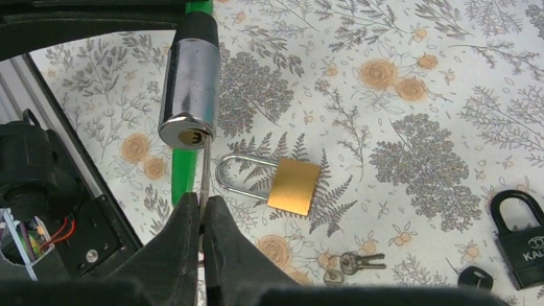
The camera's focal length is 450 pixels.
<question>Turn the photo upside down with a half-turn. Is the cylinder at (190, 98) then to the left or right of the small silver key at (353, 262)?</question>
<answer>right</answer>
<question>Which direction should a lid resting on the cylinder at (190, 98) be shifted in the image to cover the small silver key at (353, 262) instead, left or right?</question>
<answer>right</answer>
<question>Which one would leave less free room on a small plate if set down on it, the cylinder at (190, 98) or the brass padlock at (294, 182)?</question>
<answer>the brass padlock</answer>
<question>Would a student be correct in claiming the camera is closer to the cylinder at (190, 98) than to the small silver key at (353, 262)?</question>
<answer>yes</answer>
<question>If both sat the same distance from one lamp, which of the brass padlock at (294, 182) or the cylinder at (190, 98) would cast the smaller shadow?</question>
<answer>the cylinder</answer>
